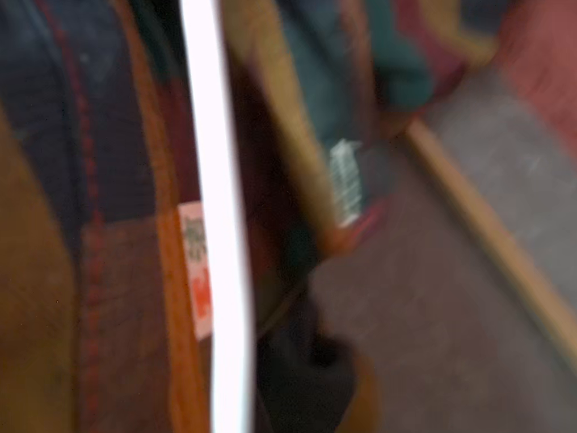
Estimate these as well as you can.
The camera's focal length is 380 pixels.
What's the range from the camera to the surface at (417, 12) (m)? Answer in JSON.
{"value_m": 0.327}
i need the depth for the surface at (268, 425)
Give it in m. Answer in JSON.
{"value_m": 0.076}
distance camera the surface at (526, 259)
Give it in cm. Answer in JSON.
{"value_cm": 39.0}
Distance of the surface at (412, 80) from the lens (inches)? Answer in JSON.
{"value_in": 13.2}
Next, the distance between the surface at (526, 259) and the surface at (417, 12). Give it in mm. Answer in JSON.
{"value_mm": 224}
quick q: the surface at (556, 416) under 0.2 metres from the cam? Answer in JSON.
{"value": false}
